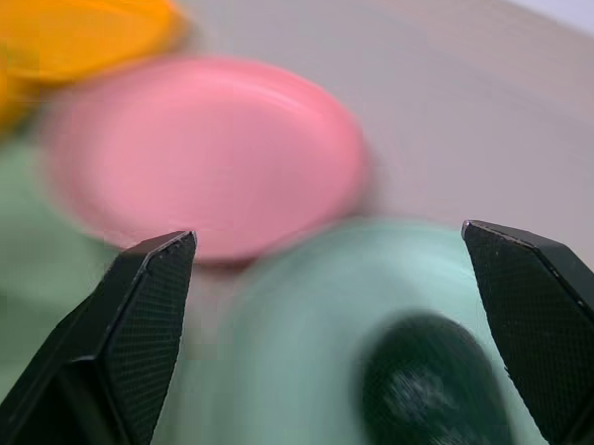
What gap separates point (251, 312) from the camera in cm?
19.0

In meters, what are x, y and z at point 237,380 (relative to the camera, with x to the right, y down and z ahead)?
(-0.025, 0.068, 0.170)

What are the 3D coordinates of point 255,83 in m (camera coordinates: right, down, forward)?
(-0.033, -0.110, 0.310)

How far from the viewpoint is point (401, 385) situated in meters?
0.161

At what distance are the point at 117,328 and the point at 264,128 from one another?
24.1 cm

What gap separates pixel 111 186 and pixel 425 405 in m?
0.202

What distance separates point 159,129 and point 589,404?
0.902 ft

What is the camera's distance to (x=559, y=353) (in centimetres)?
6.8

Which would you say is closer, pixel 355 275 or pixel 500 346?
pixel 500 346

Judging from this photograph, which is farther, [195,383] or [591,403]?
[195,383]

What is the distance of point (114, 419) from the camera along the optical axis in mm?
63

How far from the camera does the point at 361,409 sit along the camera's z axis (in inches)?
6.25

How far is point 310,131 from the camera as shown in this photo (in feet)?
0.938

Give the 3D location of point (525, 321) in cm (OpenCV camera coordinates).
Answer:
(4.4, 1.9, 7.7)

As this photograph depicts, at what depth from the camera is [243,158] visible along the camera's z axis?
26.6 centimetres

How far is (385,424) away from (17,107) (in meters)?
0.279

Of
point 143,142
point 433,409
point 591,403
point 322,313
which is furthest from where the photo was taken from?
point 143,142

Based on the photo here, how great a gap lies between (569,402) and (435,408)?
0.094 metres

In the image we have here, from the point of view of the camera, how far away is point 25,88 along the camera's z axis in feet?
0.873

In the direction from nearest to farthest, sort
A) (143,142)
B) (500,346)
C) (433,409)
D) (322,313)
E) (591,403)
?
(591,403), (500,346), (433,409), (322,313), (143,142)

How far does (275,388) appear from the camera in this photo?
0.167 metres

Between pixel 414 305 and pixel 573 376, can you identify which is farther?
pixel 414 305

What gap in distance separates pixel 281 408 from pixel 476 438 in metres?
0.072
